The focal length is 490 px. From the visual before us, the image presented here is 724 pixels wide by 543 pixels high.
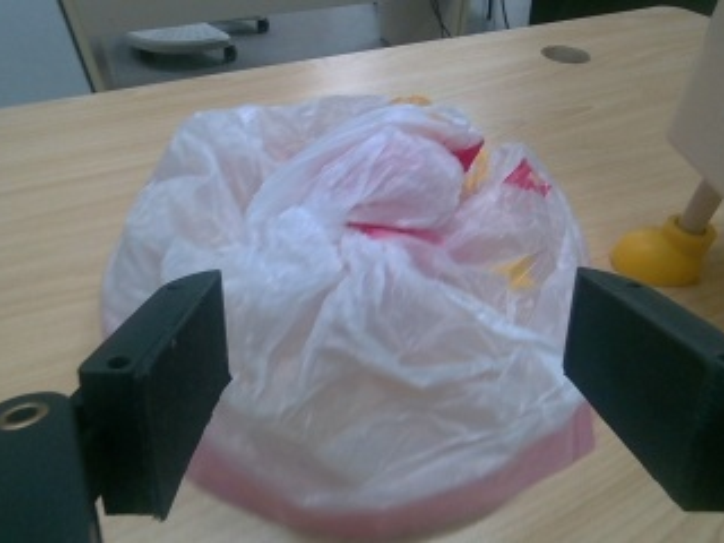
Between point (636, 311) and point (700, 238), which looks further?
point (700, 238)

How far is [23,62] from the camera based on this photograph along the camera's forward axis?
1197 millimetres

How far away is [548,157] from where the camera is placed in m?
0.365

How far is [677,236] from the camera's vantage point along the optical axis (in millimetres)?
264

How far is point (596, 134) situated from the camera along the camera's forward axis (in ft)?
1.289

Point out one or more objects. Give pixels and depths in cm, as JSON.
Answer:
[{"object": "bag", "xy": [354, 306], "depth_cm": 17.4}]

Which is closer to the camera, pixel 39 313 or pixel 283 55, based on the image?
pixel 39 313

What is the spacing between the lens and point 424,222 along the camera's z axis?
210 mm

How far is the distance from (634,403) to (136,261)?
0.200 meters

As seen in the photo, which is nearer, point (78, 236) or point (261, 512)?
point (261, 512)

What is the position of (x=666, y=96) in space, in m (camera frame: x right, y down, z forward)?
(0.273, -0.158, 0.447)

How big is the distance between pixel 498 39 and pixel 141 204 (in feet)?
1.483

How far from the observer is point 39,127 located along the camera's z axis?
376mm

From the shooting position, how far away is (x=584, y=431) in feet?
0.653

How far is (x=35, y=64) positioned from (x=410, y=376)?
1458 mm

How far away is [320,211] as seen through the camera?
0.673 ft

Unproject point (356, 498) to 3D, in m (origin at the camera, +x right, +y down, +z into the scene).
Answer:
(-0.002, 0.077, 0.166)

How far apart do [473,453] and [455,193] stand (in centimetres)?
10.7
